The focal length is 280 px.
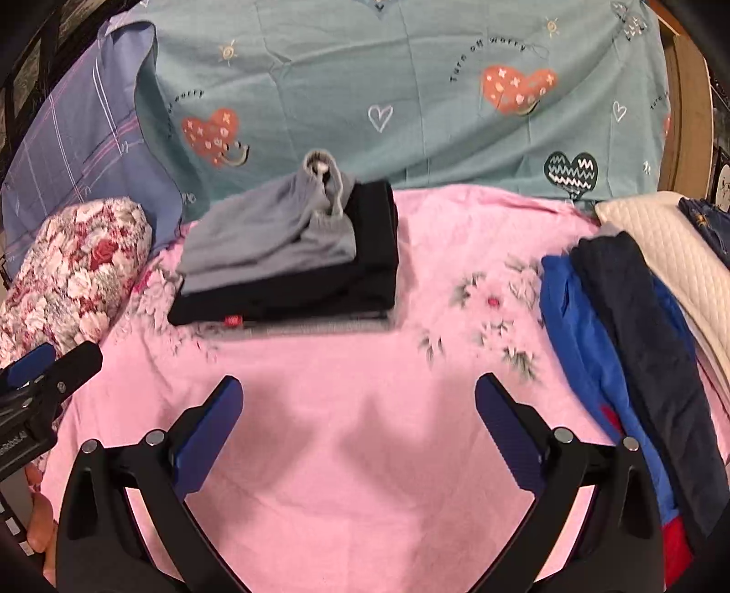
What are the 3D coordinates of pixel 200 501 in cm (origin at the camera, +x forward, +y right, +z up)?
(18.8, -15.9, -20.2)

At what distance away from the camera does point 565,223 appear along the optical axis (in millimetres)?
406

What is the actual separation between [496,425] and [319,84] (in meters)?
0.520

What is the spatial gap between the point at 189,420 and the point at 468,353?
0.274 m

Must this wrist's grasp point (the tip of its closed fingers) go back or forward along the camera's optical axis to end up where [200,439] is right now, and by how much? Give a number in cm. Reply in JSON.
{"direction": "back", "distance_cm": 5.9}

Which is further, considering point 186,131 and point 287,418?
point 186,131

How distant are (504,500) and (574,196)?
54.4 cm

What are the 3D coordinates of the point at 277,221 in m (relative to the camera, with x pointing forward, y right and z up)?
(0.292, -0.093, 0.083)

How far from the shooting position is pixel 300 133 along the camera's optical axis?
0.443 m

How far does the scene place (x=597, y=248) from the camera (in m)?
0.295

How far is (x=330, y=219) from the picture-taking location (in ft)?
0.790

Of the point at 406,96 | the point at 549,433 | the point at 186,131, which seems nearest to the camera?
the point at 549,433

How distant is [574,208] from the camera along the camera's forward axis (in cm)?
41.5

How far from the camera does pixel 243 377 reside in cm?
29.6

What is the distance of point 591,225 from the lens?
38.8 cm

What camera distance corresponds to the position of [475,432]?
221mm

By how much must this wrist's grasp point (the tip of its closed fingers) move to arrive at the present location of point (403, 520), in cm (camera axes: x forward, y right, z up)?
(4.3, 3.2, -14.4)

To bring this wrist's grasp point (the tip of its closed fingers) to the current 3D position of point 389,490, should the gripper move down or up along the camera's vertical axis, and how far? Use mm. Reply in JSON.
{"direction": "down", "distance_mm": 125}

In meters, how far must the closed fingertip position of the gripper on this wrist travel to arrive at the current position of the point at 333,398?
0.157

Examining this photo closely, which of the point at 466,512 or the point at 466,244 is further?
the point at 466,244

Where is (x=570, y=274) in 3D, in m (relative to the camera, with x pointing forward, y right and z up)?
(0.308, 0.288, 0.031)

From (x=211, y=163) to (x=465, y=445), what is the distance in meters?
0.661

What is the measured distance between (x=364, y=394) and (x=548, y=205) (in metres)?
0.469

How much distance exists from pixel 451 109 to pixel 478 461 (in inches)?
19.82

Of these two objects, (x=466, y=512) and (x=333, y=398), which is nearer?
(x=466, y=512)

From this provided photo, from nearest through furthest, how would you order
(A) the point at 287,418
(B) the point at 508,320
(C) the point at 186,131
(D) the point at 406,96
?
(A) the point at 287,418, (B) the point at 508,320, (D) the point at 406,96, (C) the point at 186,131

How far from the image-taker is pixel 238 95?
38.0 cm
